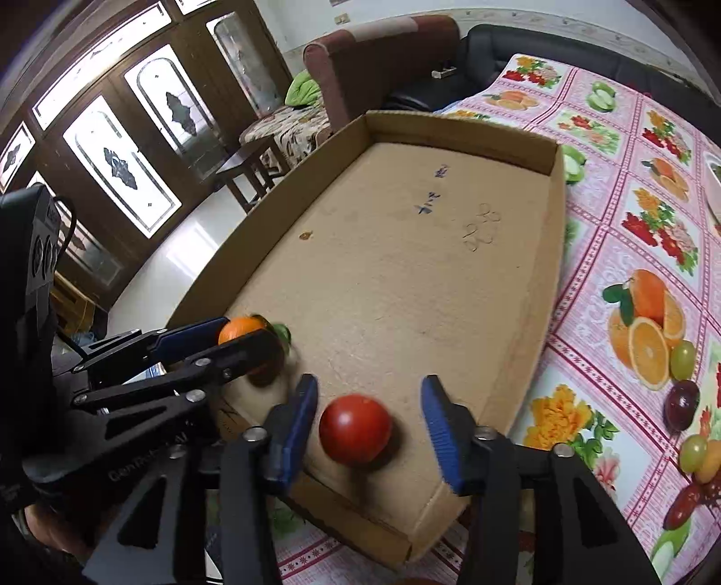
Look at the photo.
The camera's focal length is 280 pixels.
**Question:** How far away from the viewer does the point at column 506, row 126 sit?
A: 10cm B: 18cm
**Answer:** B: 18cm

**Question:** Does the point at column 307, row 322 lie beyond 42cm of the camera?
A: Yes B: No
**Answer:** B: No

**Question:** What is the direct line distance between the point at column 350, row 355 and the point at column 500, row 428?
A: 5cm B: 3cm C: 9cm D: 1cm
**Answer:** C: 9cm

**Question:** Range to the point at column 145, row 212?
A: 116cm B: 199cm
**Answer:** B: 199cm

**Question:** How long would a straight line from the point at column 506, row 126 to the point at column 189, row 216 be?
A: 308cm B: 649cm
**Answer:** A: 308cm

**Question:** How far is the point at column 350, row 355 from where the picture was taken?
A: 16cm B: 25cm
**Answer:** A: 16cm

